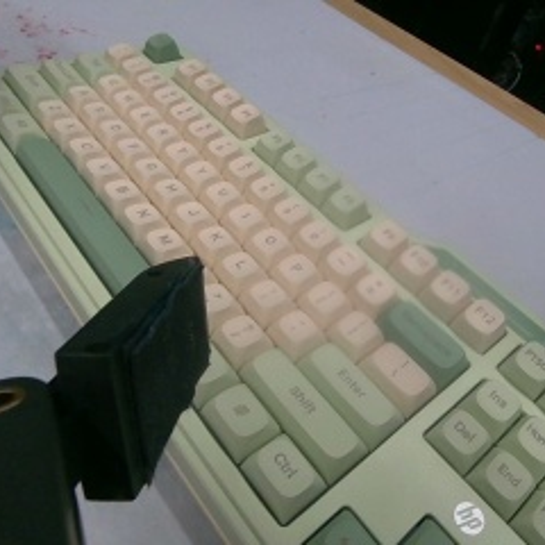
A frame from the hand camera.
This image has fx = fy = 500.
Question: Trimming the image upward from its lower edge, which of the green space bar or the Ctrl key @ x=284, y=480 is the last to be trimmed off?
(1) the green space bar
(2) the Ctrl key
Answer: 1

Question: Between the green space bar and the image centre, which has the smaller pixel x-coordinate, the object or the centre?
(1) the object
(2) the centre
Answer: 1

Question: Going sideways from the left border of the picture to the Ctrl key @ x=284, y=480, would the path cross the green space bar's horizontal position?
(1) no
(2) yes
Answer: 2

